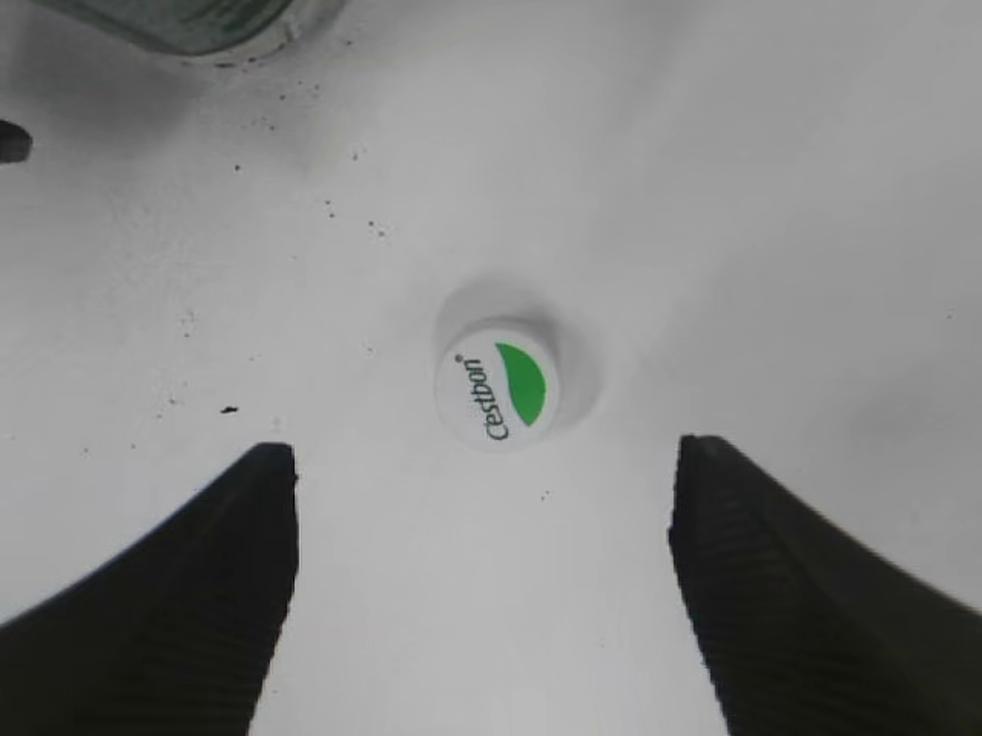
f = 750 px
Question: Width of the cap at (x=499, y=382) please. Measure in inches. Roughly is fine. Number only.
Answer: 1

